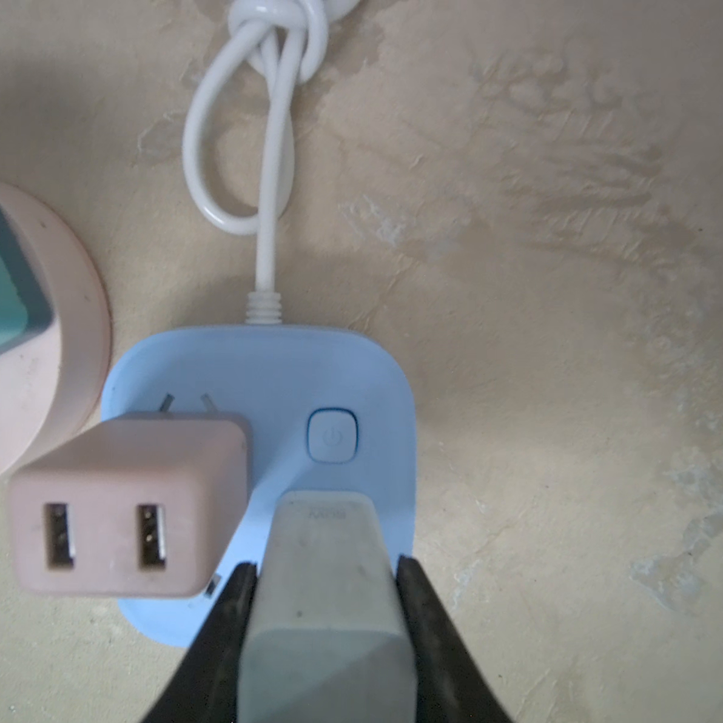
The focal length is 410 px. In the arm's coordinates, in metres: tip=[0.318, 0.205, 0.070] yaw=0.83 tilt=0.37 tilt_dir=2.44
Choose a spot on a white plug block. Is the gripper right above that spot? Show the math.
White plug block: at (329, 660)
Spot straight below the gripper: (320, 593)
Error right in the image ~ 0.001 m
Error up in the image ~ 0.008 m (as if seen from straight overhead; perspective puts the point's pixel below the landing spot)
Image right, in the arm's axes = (cos(yaw), sin(yaw)) = (cos(0.83), sin(0.83)) = (0.675, 0.738)
Image up, in the arm's axes = (-sin(yaw), cos(yaw)) = (-0.738, 0.675)
Move = error right * image right + error up * image up = 0.001 * (0.675, 0.738) + 0.008 * (-0.738, 0.675) = (-0.005, 0.006) m
New position = tip + move = (0.318, 0.205) + (-0.005, 0.006) = (0.313, 0.211) m
Length of the move = sqrt((-0.005)**2 + 0.006**2) = 0.008 m
Lined up (within 0.02 m)? 0.008 < 0.02, so yes
